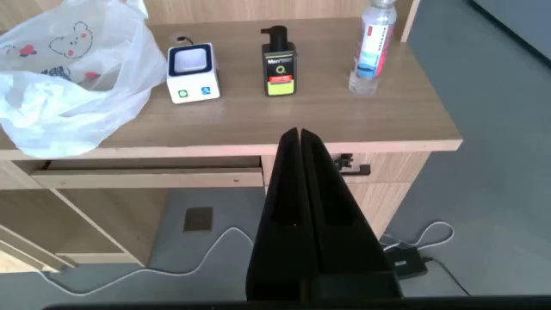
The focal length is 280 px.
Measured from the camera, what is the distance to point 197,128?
0.528 metres

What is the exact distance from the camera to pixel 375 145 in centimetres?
50.5

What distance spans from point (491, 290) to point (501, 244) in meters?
0.198

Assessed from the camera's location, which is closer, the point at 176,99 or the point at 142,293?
the point at 176,99

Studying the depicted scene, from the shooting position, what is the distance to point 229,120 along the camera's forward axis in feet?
1.773

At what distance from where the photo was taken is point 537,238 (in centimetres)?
111.7

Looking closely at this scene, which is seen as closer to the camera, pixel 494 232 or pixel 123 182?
pixel 123 182

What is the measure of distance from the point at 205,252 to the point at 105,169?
1.851 ft

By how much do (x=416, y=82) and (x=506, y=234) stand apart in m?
0.955

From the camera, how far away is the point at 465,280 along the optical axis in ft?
3.366

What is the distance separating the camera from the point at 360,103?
1.857 ft

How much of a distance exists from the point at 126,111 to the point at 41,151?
15.7 centimetres

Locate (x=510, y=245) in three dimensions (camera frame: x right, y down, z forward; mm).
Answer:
(928, 366, 1099)

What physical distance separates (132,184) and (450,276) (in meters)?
1.127

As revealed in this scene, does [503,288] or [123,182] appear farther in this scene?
[503,288]

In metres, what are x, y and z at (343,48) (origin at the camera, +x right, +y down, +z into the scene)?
(0.169, -0.257, 0.690)

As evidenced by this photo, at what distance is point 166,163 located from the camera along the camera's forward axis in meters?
0.590

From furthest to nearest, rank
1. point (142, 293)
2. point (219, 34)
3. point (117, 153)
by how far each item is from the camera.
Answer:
point (142, 293)
point (219, 34)
point (117, 153)

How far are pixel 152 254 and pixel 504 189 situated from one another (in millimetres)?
1515

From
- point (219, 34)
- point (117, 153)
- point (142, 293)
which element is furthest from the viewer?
point (142, 293)

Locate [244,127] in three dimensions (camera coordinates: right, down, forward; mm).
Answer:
(-58, -49, 530)

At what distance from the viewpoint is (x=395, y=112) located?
1.806ft

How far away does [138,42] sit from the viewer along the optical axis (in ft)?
1.718
